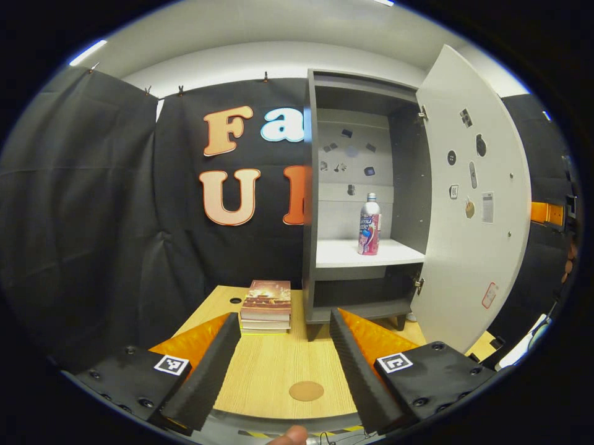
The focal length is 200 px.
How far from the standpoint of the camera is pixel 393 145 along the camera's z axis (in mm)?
718

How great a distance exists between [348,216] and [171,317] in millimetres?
1136

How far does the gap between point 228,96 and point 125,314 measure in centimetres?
146.2

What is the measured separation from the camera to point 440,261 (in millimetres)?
430

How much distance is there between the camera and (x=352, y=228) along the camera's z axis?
2.584 ft

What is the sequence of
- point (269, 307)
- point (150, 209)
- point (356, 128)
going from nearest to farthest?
1. point (269, 307)
2. point (356, 128)
3. point (150, 209)

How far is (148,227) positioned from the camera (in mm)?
825

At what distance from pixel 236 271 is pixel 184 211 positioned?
47.6cm

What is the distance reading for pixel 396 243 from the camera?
0.693 meters

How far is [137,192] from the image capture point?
0.767 meters

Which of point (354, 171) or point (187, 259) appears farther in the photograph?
point (187, 259)

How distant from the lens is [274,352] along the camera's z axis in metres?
0.500

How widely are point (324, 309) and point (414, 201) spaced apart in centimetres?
51.8

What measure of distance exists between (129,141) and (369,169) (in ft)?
3.917

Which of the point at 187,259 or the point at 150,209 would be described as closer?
the point at 150,209

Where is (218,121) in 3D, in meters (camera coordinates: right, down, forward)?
(-0.418, -0.639, 0.897)

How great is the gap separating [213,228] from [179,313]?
24.84 inches

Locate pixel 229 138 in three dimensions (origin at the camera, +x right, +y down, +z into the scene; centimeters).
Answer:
(-34.7, -50.9, 91.0)

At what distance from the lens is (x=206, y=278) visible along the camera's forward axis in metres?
1.022

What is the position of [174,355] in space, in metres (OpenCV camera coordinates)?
(-0.065, 0.083, 0.068)

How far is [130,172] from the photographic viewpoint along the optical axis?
28.08 inches

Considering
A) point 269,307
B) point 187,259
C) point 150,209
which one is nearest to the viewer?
point 269,307

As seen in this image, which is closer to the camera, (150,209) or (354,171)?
(354,171)
